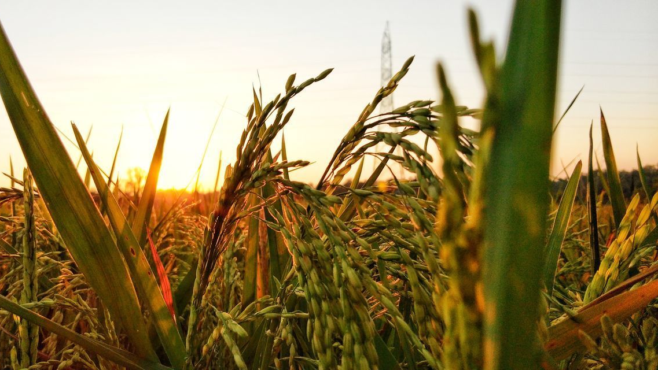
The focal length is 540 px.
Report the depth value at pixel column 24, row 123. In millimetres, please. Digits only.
421
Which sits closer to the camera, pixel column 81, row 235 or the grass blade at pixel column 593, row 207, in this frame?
pixel column 81, row 235
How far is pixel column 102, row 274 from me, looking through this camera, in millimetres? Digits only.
430
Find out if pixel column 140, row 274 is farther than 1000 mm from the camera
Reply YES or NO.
NO
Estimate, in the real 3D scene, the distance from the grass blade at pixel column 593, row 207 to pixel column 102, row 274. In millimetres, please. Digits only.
516
